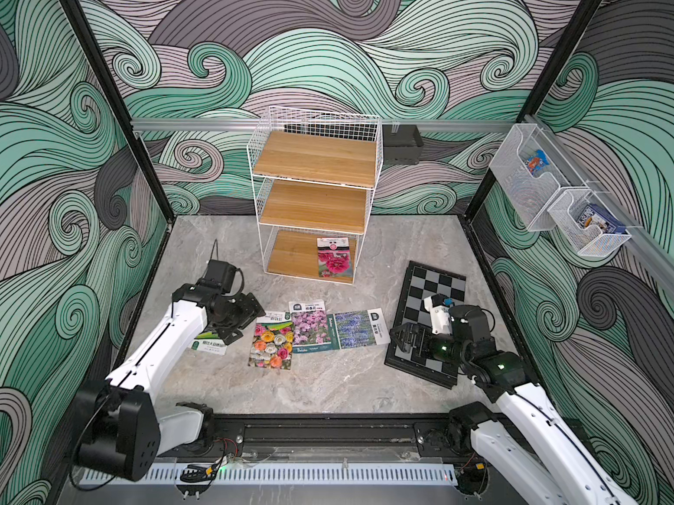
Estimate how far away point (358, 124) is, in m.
0.832
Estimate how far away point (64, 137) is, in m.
0.740
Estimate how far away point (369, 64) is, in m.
0.858
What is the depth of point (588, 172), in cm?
74.7
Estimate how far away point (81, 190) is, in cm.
79.7
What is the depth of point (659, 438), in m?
0.607
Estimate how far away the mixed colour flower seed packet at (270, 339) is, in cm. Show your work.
Physical span ≈ 16.7 cm
Edge pixels: (269, 368), (271, 310)
Span in pixels = √((271 - 269)² + (368 - 310)²) = 58 px
Focal length ≈ 320 px
Depth = focal length · physical span / span in pixels = 320 · 16.7 / 58 = 92.1 cm
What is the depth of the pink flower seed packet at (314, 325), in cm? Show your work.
Physical span ≈ 13.5 cm
Edge pixels: (292, 327), (337, 323)
Span in pixels = √((337 - 292)² + (327 - 323)²) = 45 px
Depth = focal length · physical span / span in pixels = 320 · 13.5 / 45 = 96.0 cm
